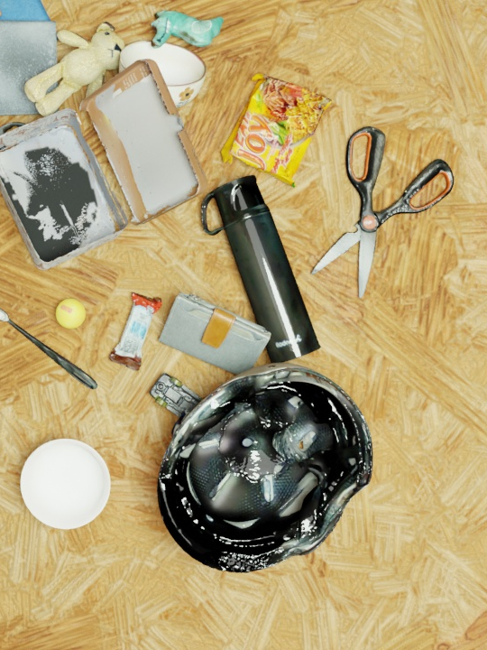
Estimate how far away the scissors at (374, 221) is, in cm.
109.8
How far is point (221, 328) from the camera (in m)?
1.06
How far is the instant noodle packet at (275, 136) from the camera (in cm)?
109.2
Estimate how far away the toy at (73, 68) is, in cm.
107.8
